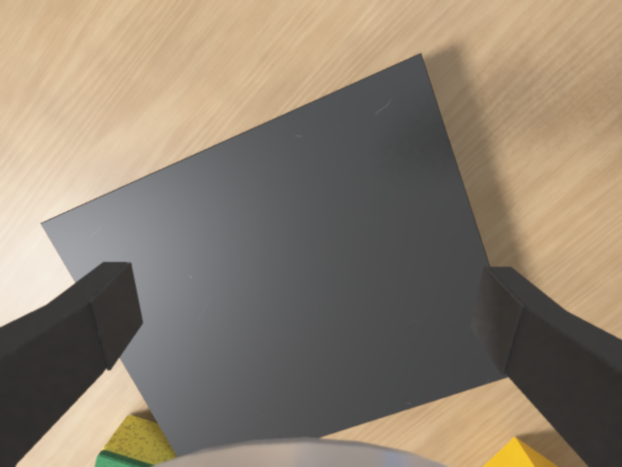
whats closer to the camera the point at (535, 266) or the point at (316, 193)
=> The point at (316, 193).
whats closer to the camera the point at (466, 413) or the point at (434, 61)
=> The point at (434, 61).
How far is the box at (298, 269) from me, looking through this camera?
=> Roughly 221 mm.
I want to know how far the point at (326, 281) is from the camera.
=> Roughly 222 mm.
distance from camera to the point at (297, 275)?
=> Roughly 222 mm.
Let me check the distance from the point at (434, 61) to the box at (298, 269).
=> Roughly 151 mm.
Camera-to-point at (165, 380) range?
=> Roughly 243 mm.
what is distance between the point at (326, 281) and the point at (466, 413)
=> Roughly 162 mm.
